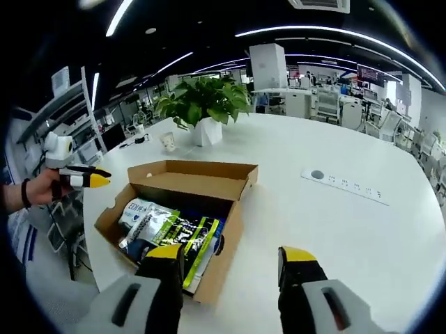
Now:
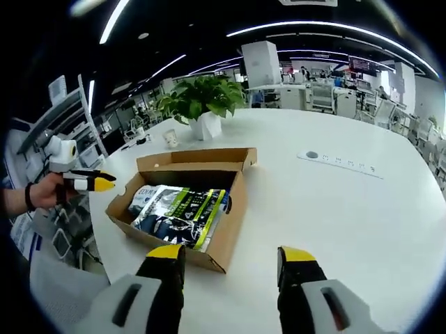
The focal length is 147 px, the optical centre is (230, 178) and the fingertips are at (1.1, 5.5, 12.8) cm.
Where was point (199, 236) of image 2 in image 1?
[188, 273]
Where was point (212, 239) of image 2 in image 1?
[202, 280]
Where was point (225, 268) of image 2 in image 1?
[213, 310]
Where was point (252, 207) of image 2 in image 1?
[248, 233]
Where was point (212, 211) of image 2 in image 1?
[202, 245]
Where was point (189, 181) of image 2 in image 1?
[182, 201]
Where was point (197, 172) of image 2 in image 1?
[191, 194]
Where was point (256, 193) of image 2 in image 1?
[253, 215]
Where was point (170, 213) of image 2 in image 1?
[158, 241]
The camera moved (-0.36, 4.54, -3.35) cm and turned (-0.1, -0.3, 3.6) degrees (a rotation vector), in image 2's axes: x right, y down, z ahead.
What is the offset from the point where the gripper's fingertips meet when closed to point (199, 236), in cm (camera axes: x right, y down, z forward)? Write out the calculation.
Match in image 1: (188, 273)
Lens distortion: too large to triangulate
Estimated depth ≈ 18.9 cm
Right of the camera ≈ -4.3 cm
Down from the camera ≈ 8.0 cm
Offset = (right, down, depth) - fingertips = (-4.3, 8.0, 18.9) - (1.1, 5.5, 12.8) = (-5.4, 2.5, 6.1) cm
Between the fingers? no
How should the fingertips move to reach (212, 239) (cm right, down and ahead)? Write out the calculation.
Match in image 1: (202, 280)
Lens distortion: too large to triangulate
Estimated depth ≈ 15.8 cm
Right of the camera ≈ -2.1 cm
Down from the camera ≈ 7.0 cm
Offset = (right, down, depth) - fingertips = (-2.1, 7.0, 15.8) - (1.1, 5.5, 12.8) = (-3.2, 1.5, 3.0) cm
Between the fingers? no
